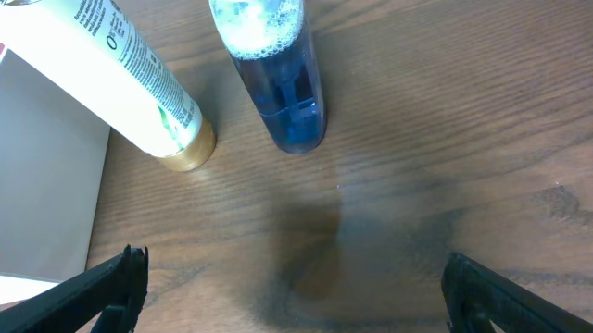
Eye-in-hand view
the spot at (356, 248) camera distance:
0.18 m
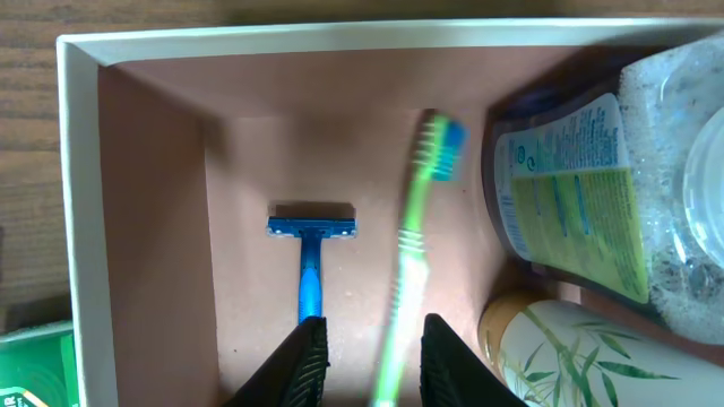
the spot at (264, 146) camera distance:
0.18 m
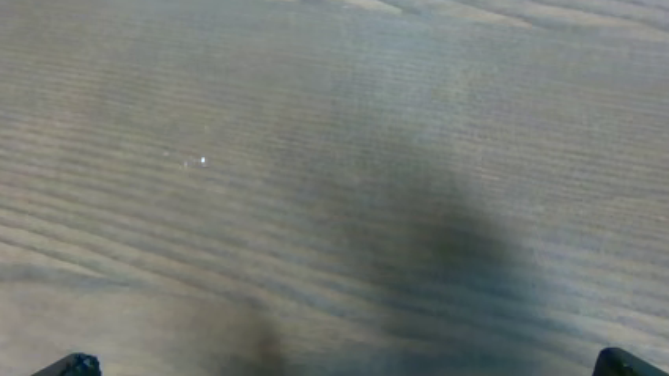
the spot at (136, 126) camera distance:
0.25 m
